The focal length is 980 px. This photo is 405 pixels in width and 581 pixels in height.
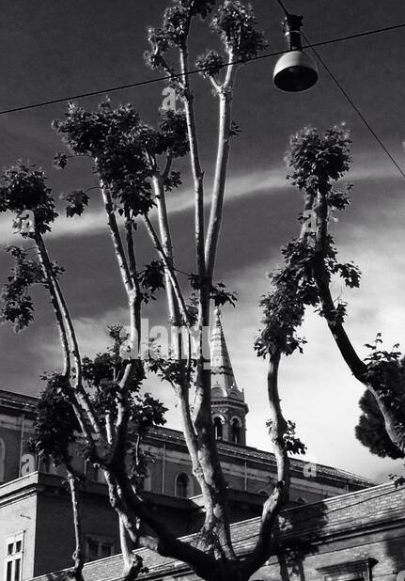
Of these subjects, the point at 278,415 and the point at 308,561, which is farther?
the point at 308,561

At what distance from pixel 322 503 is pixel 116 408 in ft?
18.6

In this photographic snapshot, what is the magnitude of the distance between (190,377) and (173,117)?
17.3ft

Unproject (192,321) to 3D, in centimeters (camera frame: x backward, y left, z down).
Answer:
(-1850, 20, 60)

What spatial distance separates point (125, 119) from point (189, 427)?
5.93 metres

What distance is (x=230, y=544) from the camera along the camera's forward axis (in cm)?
1630

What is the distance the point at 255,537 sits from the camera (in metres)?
23.2

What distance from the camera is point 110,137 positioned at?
59.8ft

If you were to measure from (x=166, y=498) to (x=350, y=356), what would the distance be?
18170mm

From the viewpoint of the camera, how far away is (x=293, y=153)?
1788 centimetres

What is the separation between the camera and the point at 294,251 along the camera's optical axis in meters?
17.3

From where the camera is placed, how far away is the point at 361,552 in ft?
68.7

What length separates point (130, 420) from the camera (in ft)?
65.4

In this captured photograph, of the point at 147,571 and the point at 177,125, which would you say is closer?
the point at 177,125

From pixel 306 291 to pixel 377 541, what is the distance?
22.3 feet

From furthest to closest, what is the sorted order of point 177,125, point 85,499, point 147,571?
point 85,499, point 147,571, point 177,125

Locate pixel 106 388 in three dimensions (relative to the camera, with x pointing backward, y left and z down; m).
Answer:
(-19.54, 1.92, 1.97)

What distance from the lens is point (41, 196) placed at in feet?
63.0

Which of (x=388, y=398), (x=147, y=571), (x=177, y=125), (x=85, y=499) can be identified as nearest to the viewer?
(x=388, y=398)

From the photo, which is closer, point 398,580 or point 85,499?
point 398,580

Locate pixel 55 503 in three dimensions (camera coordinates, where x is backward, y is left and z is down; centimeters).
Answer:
(-3374, 514, 746)

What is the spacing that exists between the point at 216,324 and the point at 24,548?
35148mm

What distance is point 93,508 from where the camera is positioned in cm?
3371
